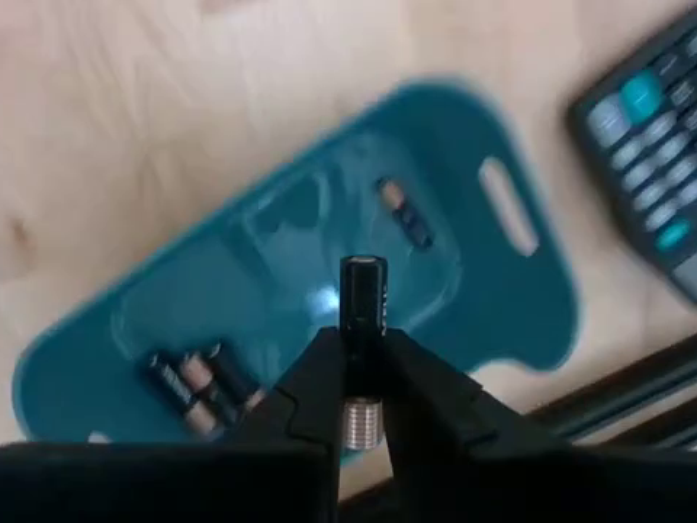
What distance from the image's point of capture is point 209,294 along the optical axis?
23.6 cm

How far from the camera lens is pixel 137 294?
0.737ft

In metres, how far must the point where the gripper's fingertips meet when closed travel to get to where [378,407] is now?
0.02

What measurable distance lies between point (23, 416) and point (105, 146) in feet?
0.39

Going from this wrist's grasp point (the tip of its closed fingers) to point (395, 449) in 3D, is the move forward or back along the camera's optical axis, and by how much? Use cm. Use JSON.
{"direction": "back", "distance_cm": 2.0}

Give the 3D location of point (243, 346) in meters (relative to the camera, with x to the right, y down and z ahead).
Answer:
(-0.056, 0.045, 0.248)

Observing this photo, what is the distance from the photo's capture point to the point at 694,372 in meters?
0.33

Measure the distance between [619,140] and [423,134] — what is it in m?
0.12

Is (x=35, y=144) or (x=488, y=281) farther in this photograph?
(x=488, y=281)

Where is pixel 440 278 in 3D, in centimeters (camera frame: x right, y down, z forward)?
(5.2, 1.0, 27.0)

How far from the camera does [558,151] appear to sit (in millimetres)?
277

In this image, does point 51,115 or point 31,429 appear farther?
point 51,115

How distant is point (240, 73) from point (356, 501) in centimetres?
25.5

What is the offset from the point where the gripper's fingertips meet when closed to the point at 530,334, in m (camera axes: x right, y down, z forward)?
(0.080, 0.015, 0.112)

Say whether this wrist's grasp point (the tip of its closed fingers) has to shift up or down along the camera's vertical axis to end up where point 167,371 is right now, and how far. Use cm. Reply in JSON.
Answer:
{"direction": "down", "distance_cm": 3.5}

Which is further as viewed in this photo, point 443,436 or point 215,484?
point 443,436

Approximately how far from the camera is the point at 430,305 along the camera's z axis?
0.27 meters

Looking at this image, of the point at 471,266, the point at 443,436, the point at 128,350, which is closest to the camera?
the point at 443,436

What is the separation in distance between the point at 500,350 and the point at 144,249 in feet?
0.59

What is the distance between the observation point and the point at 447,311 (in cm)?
26.7

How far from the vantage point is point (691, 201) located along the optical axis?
27.8 centimetres

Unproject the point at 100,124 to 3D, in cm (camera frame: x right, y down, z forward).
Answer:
(-11.1, -6.2, 20.4)

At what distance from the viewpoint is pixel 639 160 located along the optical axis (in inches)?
10.54

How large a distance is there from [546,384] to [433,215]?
15.2 centimetres

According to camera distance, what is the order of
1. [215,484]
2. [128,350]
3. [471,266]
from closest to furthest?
[215,484], [128,350], [471,266]

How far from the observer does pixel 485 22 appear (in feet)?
0.80

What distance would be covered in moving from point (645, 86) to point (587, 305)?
13.4 centimetres
